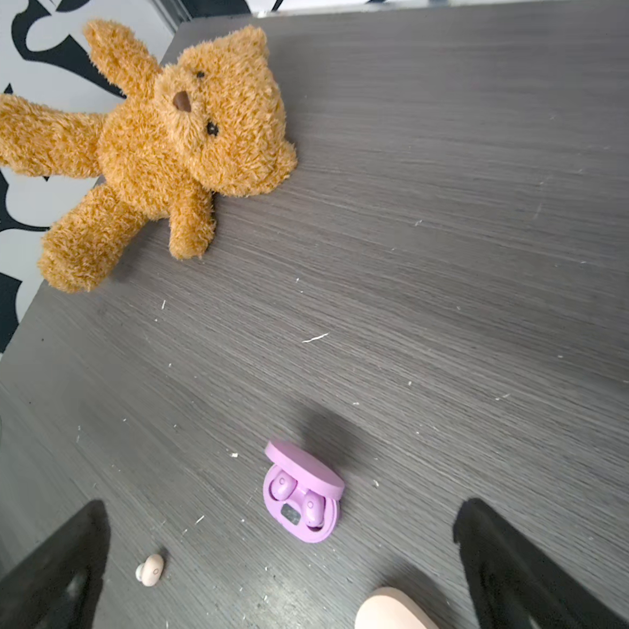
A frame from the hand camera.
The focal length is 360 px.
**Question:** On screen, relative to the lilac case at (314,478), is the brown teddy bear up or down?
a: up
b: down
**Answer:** a

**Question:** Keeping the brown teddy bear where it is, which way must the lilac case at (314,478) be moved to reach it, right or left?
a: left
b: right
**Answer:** a

